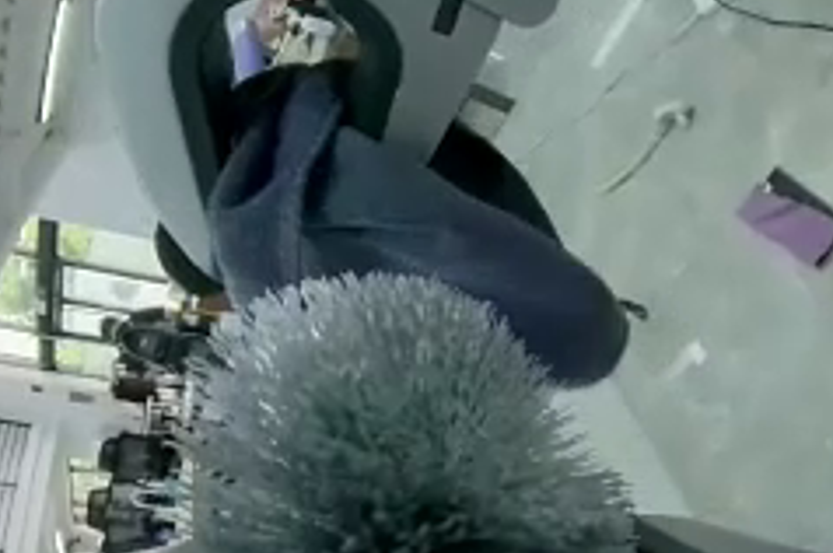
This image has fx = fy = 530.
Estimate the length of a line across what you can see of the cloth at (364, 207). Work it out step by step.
Real span ≈ 10.7 cm
Endpoints: (220, 171), (577, 260)
Span in the image = √((577 - 220)² + (260 - 171)²) = 368 px
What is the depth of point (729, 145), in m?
1.289
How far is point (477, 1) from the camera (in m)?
0.127
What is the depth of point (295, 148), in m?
0.131
